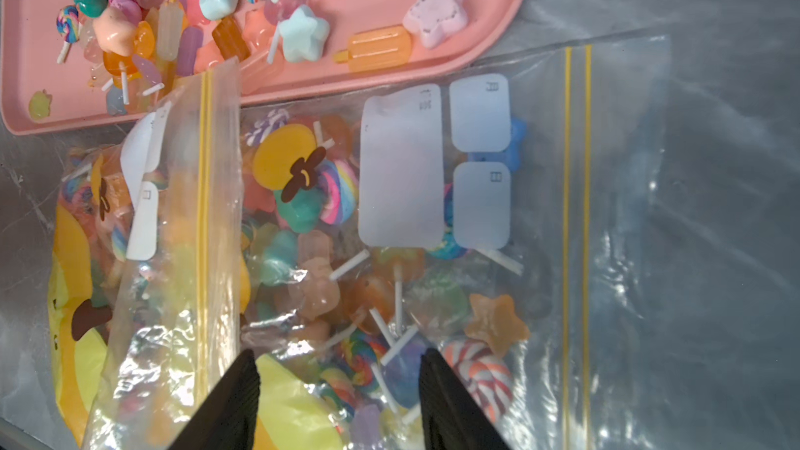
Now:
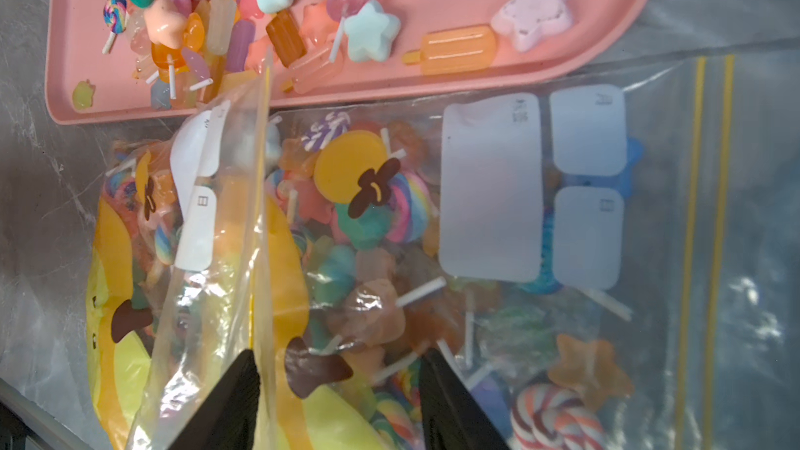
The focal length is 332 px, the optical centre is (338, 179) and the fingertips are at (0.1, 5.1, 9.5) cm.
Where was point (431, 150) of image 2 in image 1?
[353, 138]
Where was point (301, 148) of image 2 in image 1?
[244, 143]
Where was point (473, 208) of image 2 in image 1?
[389, 186]
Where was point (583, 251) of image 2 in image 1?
[479, 218]
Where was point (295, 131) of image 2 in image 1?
[240, 128]
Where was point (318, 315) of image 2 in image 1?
[265, 295]
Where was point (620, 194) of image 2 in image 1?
[506, 167]
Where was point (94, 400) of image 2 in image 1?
[57, 399]
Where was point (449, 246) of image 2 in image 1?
[366, 220]
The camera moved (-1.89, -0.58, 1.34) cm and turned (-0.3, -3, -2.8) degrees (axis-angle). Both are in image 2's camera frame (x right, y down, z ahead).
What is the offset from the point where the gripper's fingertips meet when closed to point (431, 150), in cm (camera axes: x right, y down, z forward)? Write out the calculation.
In image 1: (353, 138)
Lens distortion: small
With the camera's turn undone = (353, 138) rotated by (0.3, 3, 2.8) degrees = (373, 137)
Parallax in x = 373 − 431 = -58 px
Pixels from centre = 373 − 338 = 35 px
Depth = (focal length × move right − pixels from centre × move ahead) ÷ parallax = (332 × (-1.89) − 35 × 1.34) ÷ (-58) = (-627.48 − 46.9) ÷ (-58) = -674.38 ÷ (-58) = 11.6 cm
Right of the camera = (x − centre x) × depth ÷ focal length = (431 − 338) × 11.6 ÷ 332 = 3.2 cm
Down from the camera = (y − centre y) × depth ÷ focal length = (150 − 179) × 11.6 ÷ 332 = -1.0 cm
Offset = (right, down, depth) − fingertips = (3.2, -1.0, 11.6) − (0.1, 5.1, 9.5) = (3.1, -6.1, 2.1) cm
Between the fingers? no
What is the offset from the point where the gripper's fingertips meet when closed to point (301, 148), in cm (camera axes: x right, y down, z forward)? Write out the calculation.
In image 1: (244, 143)
Lens distortion: small
With the camera's turn undone = (244, 143) rotated by (0.3, 3, 2.8) degrees = (264, 138)
Parallax in x = 264 − 301 = -37 px
Pixels from centre = 264 − 338 = -74 px
Depth = (focal length × move right − pixels from centre × move ahead) ÷ parallax = (332 × (-1.89) − (-74) × 1.34) ÷ (-37) = (-627.48 − (-99.16)) ÷ (-37) = -528.32 ÷ (-37) = 14.3 cm
Right of the camera = (x − centre x) × depth ÷ focal length = (301 − 338) × 14.3 ÷ 332 = -1.6 cm
Down from the camera = (y − centre y) × depth ÷ focal length = (148 − 179) × 14.3 ÷ 332 = -1.3 cm
Offset = (right, down, depth) − fingertips = (-1.6, -1.3, 14.3) − (0.1, 5.1, 9.5) = (-1.7, -6.4, 4.8) cm
Between the fingers? no
